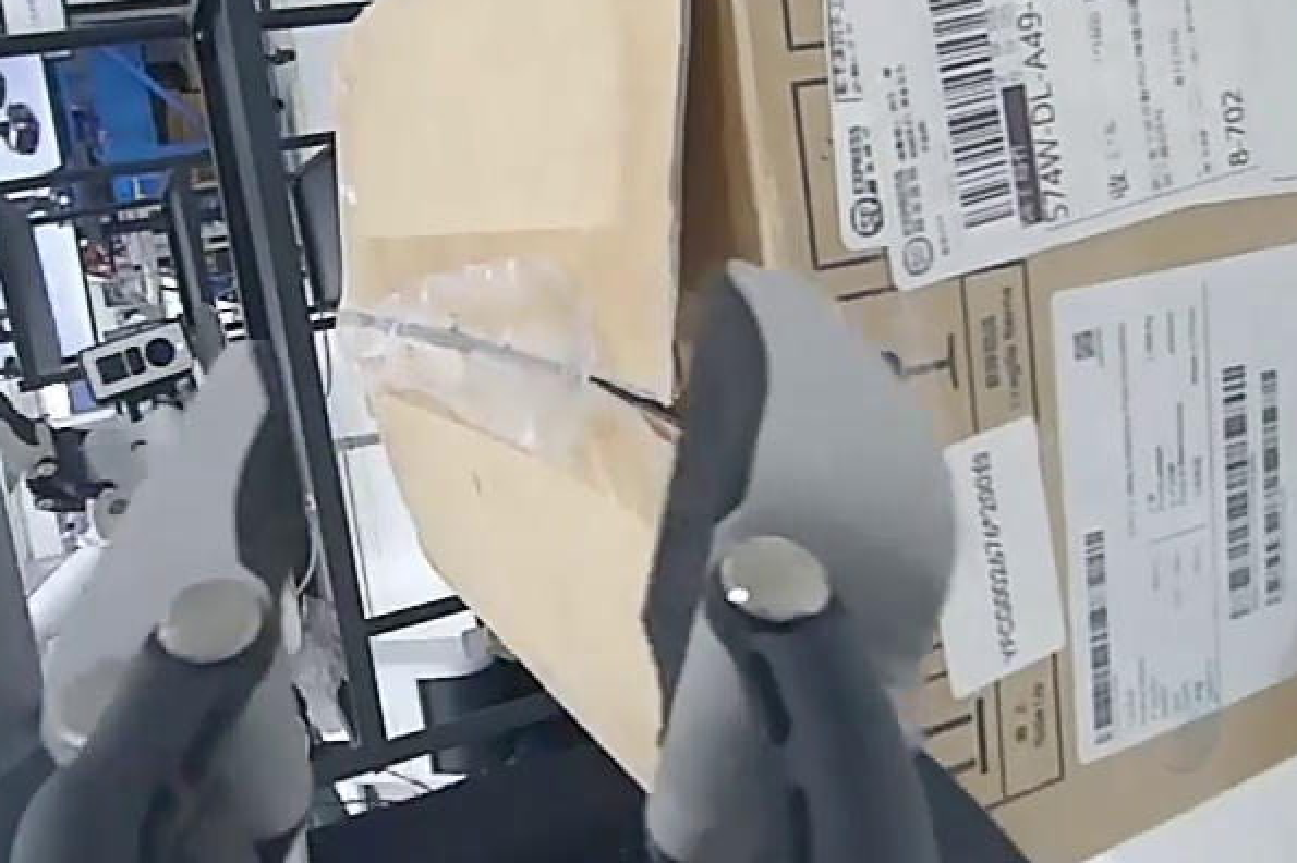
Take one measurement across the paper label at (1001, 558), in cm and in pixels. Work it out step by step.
Real size ≈ 5.0 cm
Endpoints: (1001, 428), (1001, 676)
Size in pixels = 676 − 428 = 248 px
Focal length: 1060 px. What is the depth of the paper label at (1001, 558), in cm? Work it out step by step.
Depth = focal length × real size / size in pixels = 1060 × 5.0 / 248 = 21.4 cm
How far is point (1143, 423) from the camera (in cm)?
21.4
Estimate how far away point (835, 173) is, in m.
0.185
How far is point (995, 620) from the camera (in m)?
0.205
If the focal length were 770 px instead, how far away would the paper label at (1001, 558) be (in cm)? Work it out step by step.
Depth = focal length × real size / size in pixels = 770 × 5.0 / 248 = 15.5 cm
